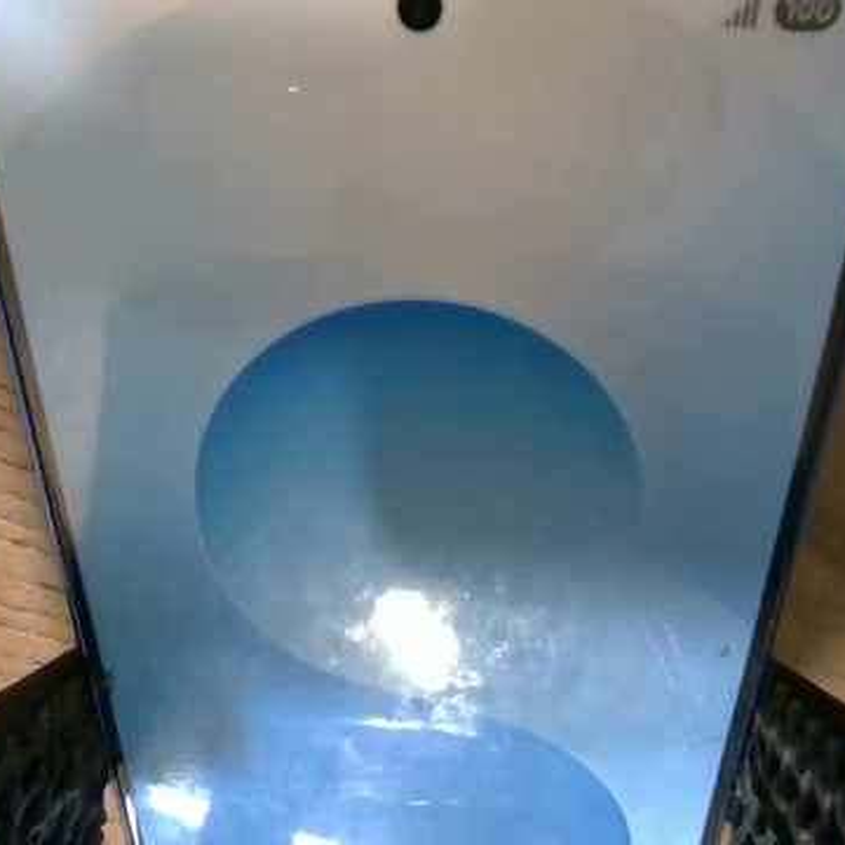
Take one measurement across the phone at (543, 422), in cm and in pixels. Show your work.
True size ≈ 7.7 cm
Opposite edges: (26, 422), (825, 422)
Size in pixels = 825 - 26 = 799 px
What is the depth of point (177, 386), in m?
0.071
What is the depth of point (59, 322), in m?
0.069
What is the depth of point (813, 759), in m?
0.073
